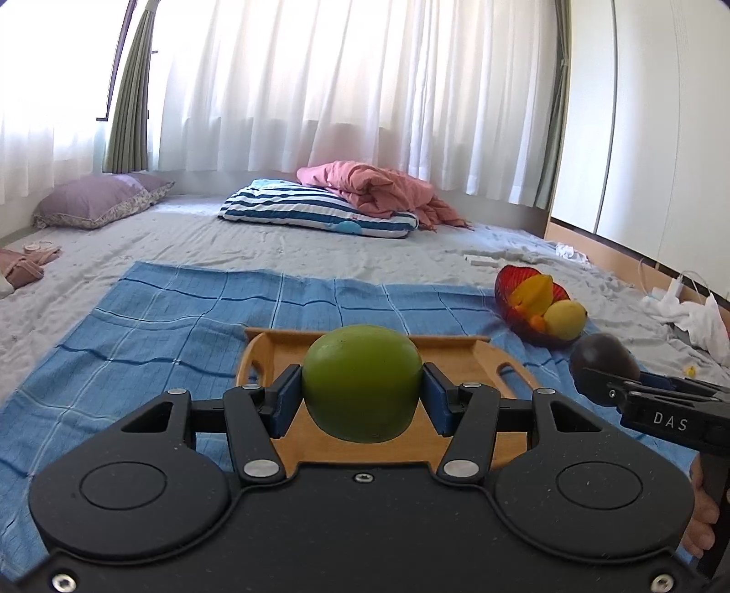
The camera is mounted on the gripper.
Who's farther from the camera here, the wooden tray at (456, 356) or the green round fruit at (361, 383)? the wooden tray
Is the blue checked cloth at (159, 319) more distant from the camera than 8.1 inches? yes
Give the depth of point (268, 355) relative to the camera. ~16.0 inches
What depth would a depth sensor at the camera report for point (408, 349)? ~5.3 inches
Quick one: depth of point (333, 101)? ~56.4 inches
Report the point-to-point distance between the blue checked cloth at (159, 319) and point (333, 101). ~53.9 inches
